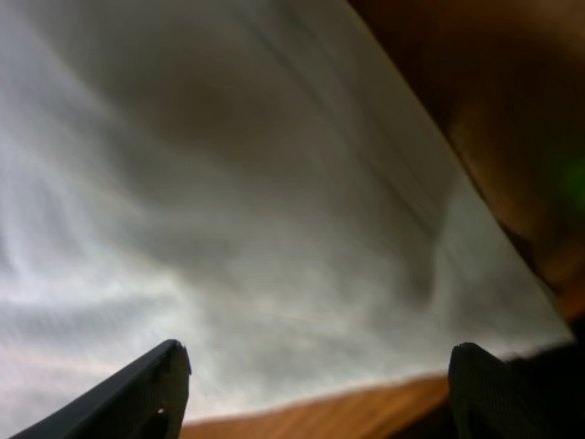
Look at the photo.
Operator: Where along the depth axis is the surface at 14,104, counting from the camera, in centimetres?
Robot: approx. 9 centimetres
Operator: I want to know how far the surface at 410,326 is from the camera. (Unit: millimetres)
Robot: approx. 122 millimetres
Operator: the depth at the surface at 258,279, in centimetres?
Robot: approx. 12 centimetres
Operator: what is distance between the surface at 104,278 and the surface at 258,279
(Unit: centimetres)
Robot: approx. 5 centimetres
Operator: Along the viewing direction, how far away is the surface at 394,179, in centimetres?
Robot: approx. 9 centimetres
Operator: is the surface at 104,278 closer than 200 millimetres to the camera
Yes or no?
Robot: yes
